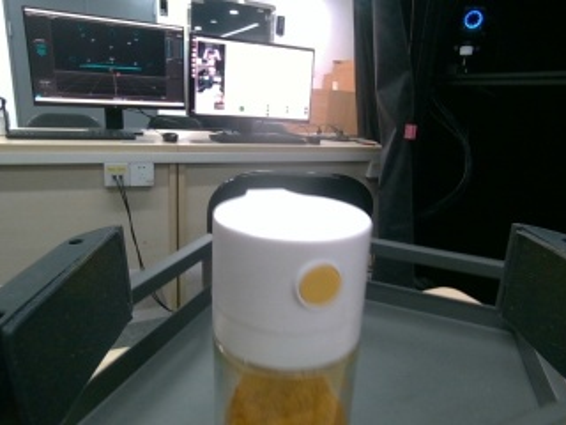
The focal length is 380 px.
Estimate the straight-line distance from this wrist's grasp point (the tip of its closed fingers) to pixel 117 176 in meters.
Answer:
1.392

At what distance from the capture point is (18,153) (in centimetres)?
120.1

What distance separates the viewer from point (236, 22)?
3.761 meters

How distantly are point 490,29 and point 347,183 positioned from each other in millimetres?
852

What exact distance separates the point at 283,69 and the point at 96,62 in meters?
0.805

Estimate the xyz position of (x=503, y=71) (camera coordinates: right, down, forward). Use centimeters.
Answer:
(74.9, -47.8, 131.2)

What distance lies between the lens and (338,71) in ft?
12.761

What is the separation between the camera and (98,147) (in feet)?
4.302

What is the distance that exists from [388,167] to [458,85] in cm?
38.3

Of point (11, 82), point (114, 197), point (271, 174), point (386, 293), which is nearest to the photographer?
point (386, 293)

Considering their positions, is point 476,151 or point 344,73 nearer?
point 476,151

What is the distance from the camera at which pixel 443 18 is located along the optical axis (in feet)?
4.513

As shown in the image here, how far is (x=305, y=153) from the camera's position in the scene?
5.511ft

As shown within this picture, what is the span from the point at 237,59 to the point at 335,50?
282.4cm

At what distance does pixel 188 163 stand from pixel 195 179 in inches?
2.73

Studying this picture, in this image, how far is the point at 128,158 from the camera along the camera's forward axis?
4.470 ft

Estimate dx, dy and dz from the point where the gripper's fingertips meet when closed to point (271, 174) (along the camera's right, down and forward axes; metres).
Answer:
(-0.037, -0.100, 0.835)

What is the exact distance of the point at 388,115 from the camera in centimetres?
149.5

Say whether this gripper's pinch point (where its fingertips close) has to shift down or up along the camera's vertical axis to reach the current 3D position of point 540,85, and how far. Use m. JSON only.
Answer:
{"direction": "up", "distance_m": 0.388}

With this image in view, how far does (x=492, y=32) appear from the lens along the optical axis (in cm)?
132.3

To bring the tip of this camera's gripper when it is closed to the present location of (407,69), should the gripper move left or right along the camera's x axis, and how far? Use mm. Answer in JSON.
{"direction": "right", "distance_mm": 449}

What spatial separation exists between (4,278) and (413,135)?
1564 mm

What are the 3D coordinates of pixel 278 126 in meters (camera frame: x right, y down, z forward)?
(-0.024, -0.444, 1.992)

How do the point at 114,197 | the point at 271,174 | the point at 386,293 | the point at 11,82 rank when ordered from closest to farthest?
1. the point at 386,293
2. the point at 271,174
3. the point at 114,197
4. the point at 11,82

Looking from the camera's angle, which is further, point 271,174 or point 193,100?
point 193,100

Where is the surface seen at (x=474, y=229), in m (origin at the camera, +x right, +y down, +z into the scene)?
(0.735, 0.065, 1.483)

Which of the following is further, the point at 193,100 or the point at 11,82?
the point at 11,82
